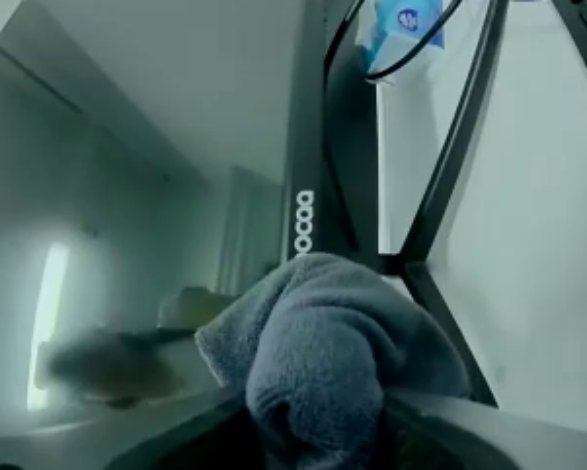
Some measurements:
(1) In terms of depth, which comes first from the camera: the cloth at pixel (322, 363) or the monitor at pixel (137, 197)?
Solution: the cloth
(2) In terms of depth, which comes first from the camera: the point at (519, 30) or the point at (186, 176)?
Solution: the point at (519, 30)
(3) In terms of depth, which comes first from the camera: the point at (114, 235) or the point at (552, 383)?
Solution: the point at (552, 383)
(4) In terms of depth, which comes first from the camera: the point at (78, 307) or the point at (199, 63)?
Solution: the point at (199, 63)
(5) What depth does the camera see the point at (570, 108) at?
Solution: 0.10m
